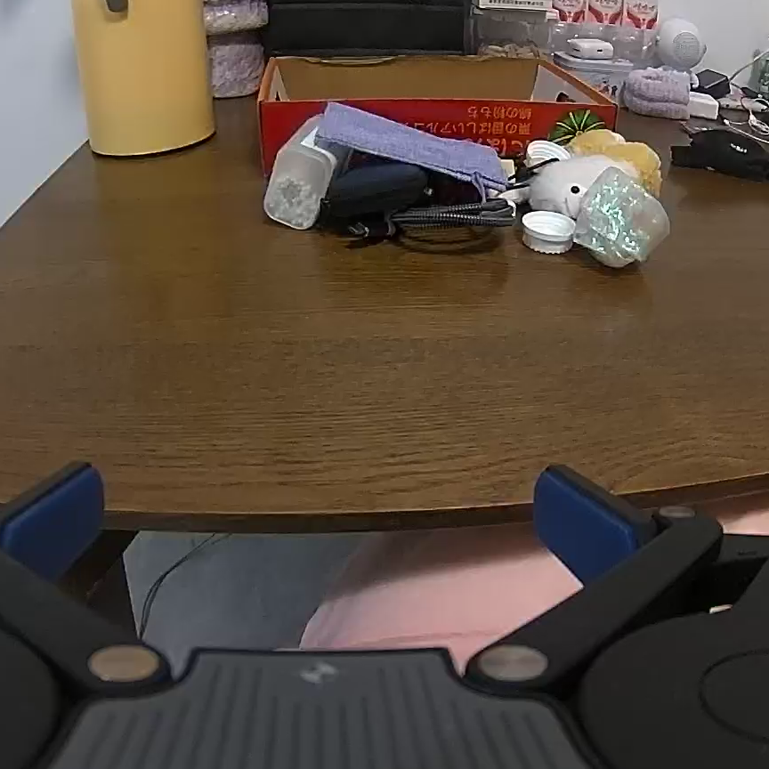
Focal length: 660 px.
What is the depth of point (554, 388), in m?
0.32
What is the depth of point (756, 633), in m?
0.06
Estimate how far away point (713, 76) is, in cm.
86.1
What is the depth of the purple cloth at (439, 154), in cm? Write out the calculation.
Physical span: about 14.3 cm
Endpoints: (322, 116), (506, 176)
Span in pixels = sqrt((506 - 322)^2 + (176 - 116)^2) = 194 px
Depth = focal length * physical span / span in pixels = 660 * 14.3 / 194 = 48.6 cm
